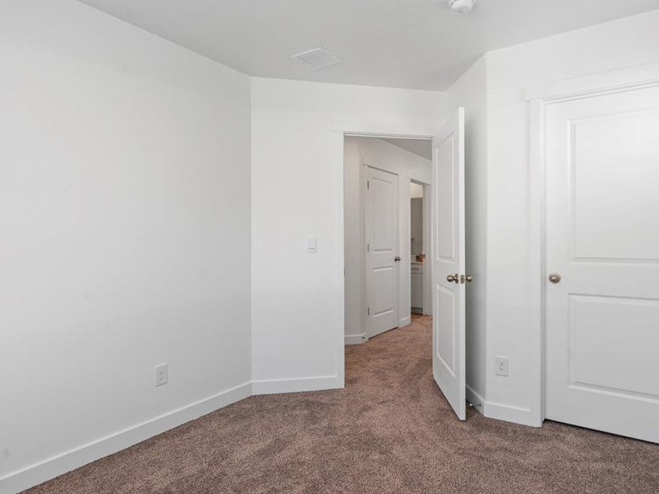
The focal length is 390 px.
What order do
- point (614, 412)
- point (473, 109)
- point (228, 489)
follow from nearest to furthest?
point (228, 489) → point (614, 412) → point (473, 109)

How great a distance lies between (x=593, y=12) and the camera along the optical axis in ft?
6.71

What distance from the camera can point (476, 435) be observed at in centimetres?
220

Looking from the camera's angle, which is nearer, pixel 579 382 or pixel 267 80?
pixel 579 382

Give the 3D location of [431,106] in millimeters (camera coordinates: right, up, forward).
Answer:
(843, 1145, 3192)

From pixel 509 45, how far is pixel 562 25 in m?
0.31

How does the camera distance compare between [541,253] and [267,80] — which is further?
[267,80]

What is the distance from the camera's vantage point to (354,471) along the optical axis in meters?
1.88

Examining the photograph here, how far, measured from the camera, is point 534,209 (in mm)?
2321

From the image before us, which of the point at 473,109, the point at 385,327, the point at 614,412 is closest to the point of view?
the point at 614,412

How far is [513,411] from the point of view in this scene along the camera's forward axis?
2366 mm

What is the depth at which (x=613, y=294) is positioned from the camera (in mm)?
2119

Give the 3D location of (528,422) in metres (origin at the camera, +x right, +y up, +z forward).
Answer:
(1.22, -1.07, 2.30)

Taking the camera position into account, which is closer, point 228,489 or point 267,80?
point 228,489

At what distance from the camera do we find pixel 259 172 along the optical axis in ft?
9.96

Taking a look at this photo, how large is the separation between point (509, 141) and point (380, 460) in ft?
6.64

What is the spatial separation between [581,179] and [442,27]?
1.19m

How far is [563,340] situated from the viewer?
2281 mm

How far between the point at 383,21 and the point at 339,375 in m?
2.42

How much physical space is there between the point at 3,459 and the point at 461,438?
2.24 meters

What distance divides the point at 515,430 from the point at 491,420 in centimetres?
18

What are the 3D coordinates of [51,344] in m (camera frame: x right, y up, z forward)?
(-1.35, -0.48, 2.00)

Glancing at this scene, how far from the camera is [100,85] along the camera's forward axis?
2.21m
